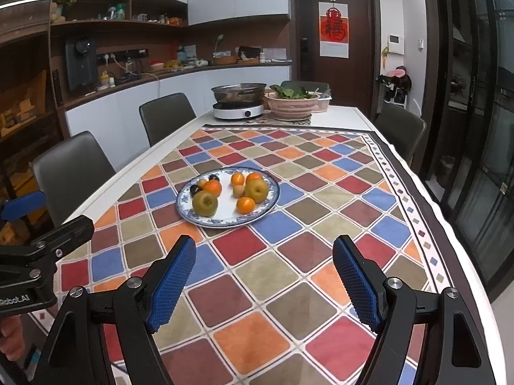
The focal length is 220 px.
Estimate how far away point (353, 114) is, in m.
1.08
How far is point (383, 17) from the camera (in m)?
1.63
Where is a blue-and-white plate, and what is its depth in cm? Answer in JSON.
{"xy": [225, 217], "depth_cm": 40.2}
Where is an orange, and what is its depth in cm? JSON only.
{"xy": [246, 205], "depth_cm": 40.0}
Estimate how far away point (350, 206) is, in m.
0.42
